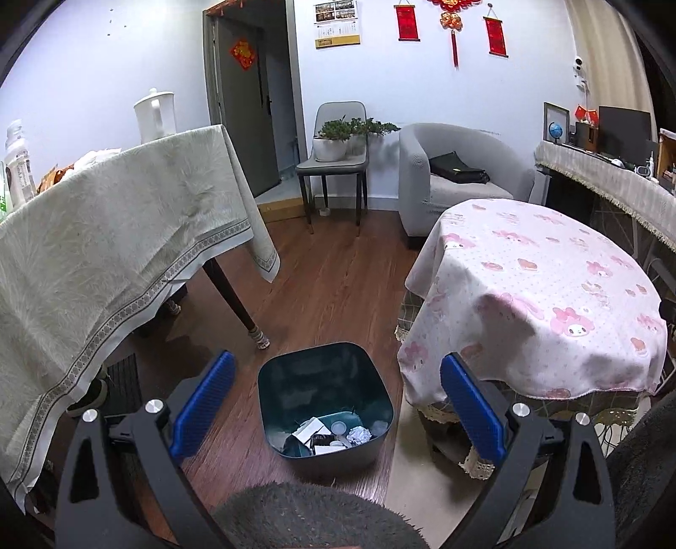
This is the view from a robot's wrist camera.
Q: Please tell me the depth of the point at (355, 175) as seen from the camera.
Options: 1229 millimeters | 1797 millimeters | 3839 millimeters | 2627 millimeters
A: 1797 millimeters
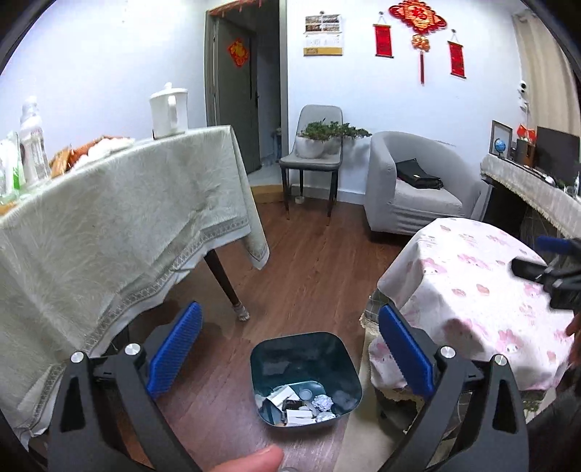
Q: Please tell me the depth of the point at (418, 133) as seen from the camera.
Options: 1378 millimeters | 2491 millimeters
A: 1378 millimeters
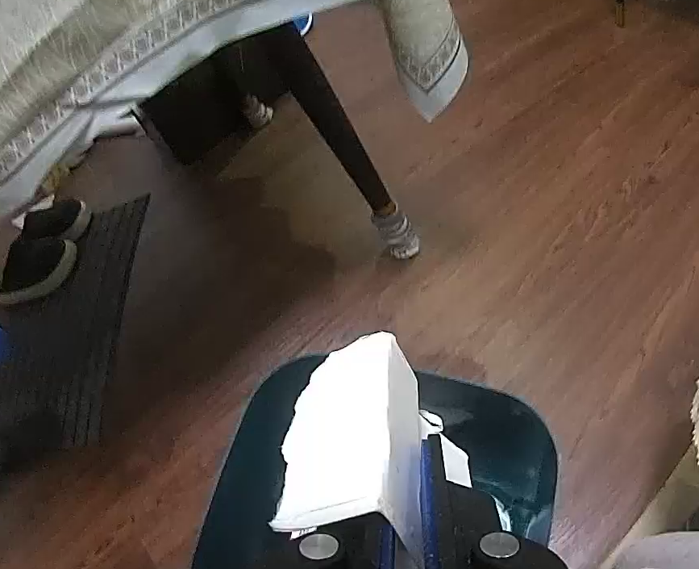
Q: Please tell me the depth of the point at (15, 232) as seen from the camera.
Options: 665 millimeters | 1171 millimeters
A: 1171 millimeters
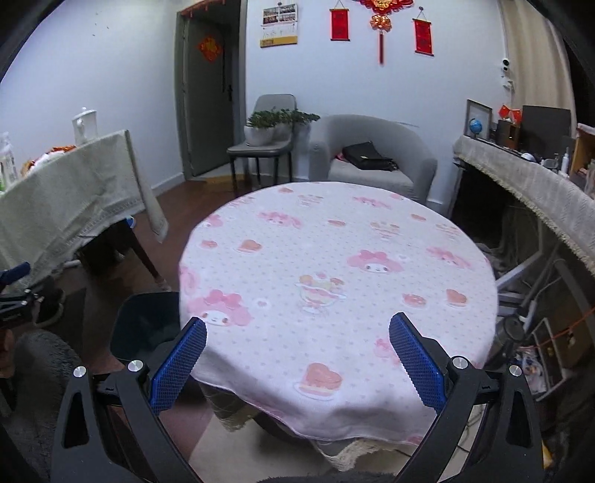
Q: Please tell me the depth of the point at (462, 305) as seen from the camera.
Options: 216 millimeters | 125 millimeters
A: 216 millimeters
